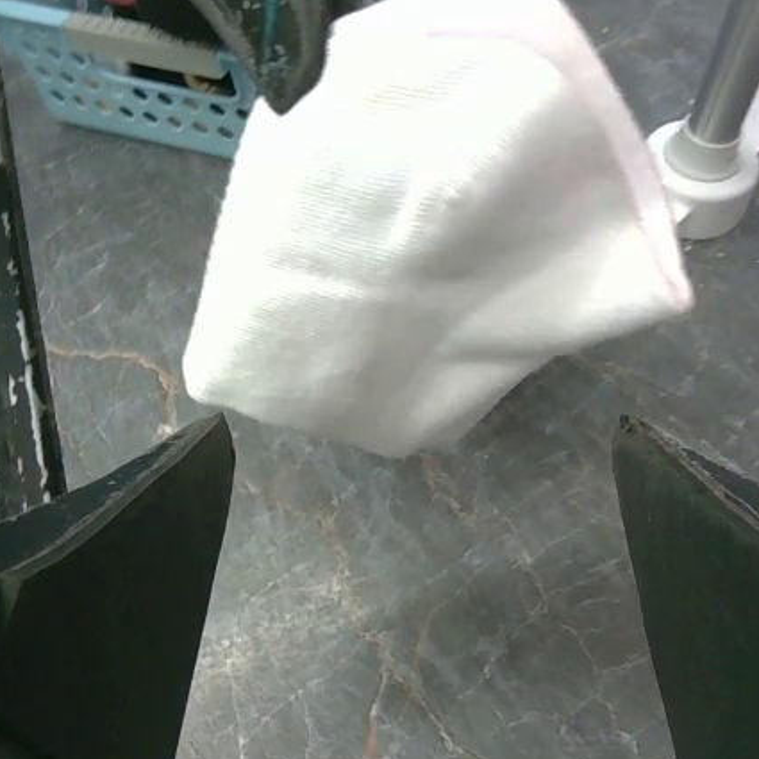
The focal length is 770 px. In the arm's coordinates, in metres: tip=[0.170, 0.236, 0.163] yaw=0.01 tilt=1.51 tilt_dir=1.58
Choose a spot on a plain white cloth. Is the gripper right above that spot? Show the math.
Plain white cloth: pixel (447, 243)
Going straight down, the gripper lands at: (430, 642)
Error right in the picture ≈ 0.004 m
Error up in the picture ≈ 0.023 m
Picture right, in the arm's axes = (cos(yaw), sin(yaw)) = (cos(0.01), sin(0.01)) = (1.000, 0.010)
Picture up, in the arm's axes = (-sin(yaw), cos(yaw)) = (-0.010, 1.000)
Move = error right · picture right + error up · picture up = 0.004 · (1.000, 0.010) + 0.023 · (-0.010, 1.000) = (0.004, 0.023) m
Goal = tip + move = (0.170, 0.236) + (0.004, 0.023) = (0.174, 0.259) m
Distance to move = √(0.004² + 0.023²) = 0.023 m
Lined up (within 0.02 m)? 0.023 ≥ 0.02, so no
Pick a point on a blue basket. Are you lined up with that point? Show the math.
Blue basket: pixel (120, 100)
Going straight down, the gripper lands at: (430, 642)
Error right in the picture ≈ -0.161 m
Error up in the picture ≈ 0.263 m
Picture right, in the arm's axes = (cos(yaw), sin(yaw)) = (cos(0.01), sin(0.01)) = (1.000, 0.010)
Picture up, in the arm's axes = (-sin(yaw), cos(yaw)) = (-0.010, 1.000)
Move = error right · picture right + error up · picture up = -0.161 · (1.000, 0.010) + 0.263 · (-0.010, 1.000) = (-0.164, 0.261) m
Goal = tip + move = (0.170, 0.236) + (-0.164, 0.261) = (0.006, 0.497) m
Distance to move = √((-0.164)² + 0.261²) = 0.308 m
Lined up (within 0.02 m)? 0.308 ≥ 0.02, so no
